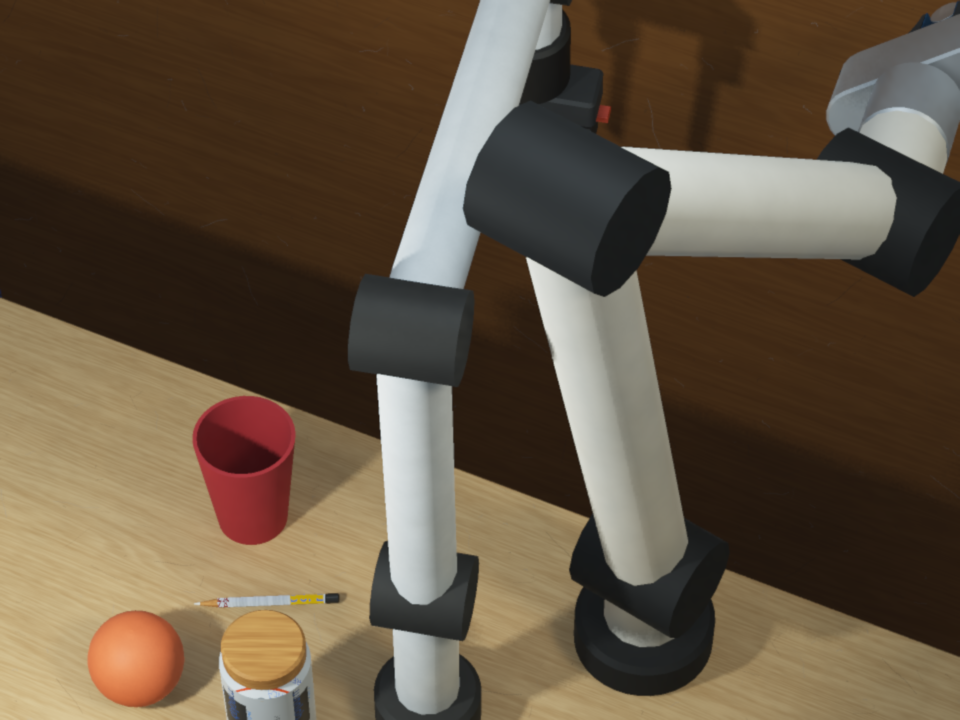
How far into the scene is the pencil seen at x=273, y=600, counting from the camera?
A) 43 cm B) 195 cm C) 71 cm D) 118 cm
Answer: B
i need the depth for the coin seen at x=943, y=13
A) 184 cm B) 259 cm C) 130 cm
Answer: A
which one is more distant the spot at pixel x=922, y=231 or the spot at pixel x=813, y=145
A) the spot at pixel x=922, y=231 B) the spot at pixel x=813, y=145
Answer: B
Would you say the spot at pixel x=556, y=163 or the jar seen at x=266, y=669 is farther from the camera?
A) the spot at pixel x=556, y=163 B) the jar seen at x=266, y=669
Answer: B
